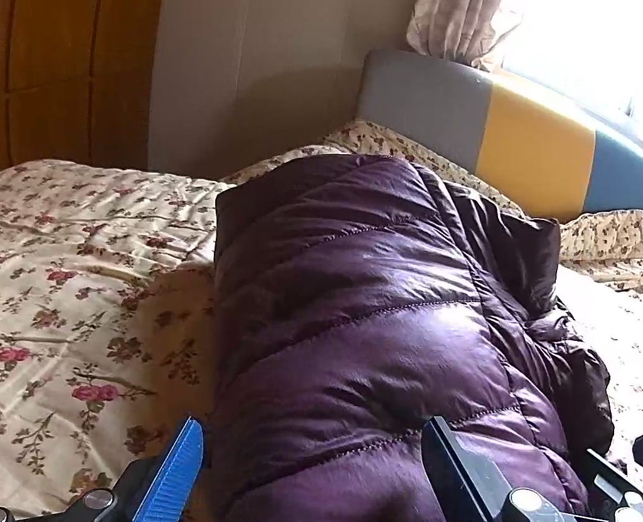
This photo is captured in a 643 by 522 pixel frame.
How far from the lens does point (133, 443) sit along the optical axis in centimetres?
18.3

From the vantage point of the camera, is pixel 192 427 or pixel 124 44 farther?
pixel 124 44

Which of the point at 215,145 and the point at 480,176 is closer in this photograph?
the point at 480,176

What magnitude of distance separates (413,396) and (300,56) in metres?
1.493

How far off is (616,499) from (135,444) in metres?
0.246

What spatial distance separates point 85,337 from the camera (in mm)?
255

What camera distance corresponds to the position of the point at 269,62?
4.563 ft

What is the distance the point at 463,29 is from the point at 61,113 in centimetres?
135.9

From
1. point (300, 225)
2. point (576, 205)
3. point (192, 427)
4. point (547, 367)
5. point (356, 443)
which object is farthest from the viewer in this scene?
point (576, 205)

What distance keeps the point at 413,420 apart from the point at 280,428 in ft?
0.165

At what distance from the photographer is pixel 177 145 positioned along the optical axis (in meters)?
1.622

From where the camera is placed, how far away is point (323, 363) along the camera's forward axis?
153 mm

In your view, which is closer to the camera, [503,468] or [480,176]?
[503,468]

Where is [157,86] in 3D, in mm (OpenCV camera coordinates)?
(-724, -822, 1526)

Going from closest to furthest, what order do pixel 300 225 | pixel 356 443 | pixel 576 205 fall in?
pixel 356 443, pixel 300 225, pixel 576 205

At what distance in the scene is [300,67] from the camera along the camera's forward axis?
1.375 m

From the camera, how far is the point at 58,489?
0.143 metres

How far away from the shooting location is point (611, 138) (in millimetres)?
980

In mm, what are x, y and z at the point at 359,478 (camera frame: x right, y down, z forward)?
(13, 71, 113)

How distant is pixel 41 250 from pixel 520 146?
116.7 centimetres

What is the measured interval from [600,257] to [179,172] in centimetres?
171.8

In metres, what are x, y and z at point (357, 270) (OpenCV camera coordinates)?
(0.018, 0.005, 0.196)

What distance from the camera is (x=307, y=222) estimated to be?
0.788ft
